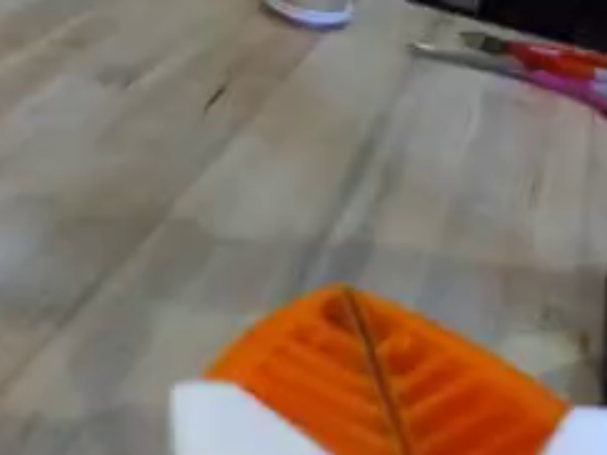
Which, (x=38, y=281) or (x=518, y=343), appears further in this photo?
(x=518, y=343)

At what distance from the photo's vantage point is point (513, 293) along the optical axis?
0.543 meters

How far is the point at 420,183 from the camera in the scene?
2.068 feet

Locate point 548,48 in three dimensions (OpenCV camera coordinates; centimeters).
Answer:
(22.0, -16.4, 90.8)

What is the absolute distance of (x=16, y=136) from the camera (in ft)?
1.849

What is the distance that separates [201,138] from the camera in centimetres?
61.7

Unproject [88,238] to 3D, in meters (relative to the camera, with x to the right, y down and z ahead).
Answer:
(-0.117, 0.006, 0.488)

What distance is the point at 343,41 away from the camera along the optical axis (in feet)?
2.716

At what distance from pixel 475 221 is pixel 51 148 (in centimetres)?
27.1

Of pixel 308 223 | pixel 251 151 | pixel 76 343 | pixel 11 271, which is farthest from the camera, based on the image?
pixel 251 151

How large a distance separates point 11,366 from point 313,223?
0.222 metres

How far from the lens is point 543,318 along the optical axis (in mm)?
528

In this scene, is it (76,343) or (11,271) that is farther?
(11,271)

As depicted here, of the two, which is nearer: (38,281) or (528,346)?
(38,281)

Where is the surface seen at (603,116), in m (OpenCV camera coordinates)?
(0.237, -0.089, 0.803)

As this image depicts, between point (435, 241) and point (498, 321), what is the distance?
74 millimetres

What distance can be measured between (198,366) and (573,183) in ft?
1.175

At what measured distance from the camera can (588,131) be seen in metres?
0.764

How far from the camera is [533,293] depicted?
0.548m

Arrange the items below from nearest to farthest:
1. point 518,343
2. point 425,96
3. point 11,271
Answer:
1. point 11,271
2. point 518,343
3. point 425,96

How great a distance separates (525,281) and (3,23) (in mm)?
439

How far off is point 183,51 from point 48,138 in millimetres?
197

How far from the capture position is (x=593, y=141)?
29.60 inches
